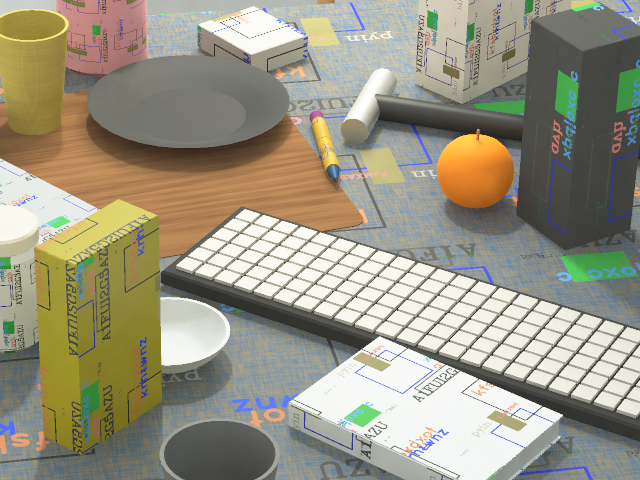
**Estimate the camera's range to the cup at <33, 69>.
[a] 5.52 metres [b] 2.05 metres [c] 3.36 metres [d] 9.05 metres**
[b] 2.05 metres

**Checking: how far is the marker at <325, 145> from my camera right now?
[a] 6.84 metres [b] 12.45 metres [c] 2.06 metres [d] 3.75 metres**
[c] 2.06 metres

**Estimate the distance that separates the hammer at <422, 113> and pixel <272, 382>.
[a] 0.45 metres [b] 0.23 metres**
[a] 0.45 metres

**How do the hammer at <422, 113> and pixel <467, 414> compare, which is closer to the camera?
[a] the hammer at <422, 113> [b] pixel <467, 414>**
[b] pixel <467, 414>

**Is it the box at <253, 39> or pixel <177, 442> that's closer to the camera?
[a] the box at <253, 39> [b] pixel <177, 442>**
[b] pixel <177, 442>

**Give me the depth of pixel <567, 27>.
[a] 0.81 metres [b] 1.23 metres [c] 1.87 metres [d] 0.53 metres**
[c] 1.87 metres

